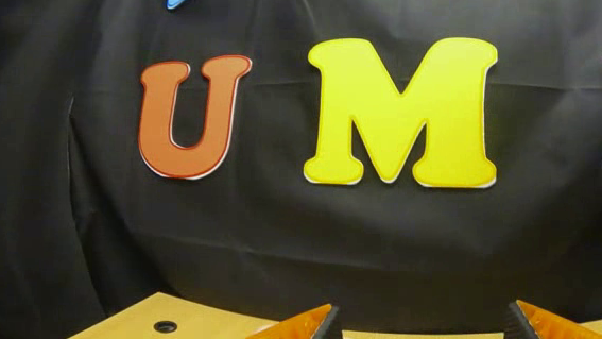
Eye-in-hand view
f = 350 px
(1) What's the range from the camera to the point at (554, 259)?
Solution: It's 41.3 cm away.
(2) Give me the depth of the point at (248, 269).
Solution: 60.7 cm.
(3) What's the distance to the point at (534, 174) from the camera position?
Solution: The depth is 41.4 cm.
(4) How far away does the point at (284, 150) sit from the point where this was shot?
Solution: The depth is 56.4 cm.
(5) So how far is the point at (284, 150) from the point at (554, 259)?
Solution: I'd say 49.9 cm.
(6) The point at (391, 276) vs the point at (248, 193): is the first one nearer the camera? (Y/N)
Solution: Y
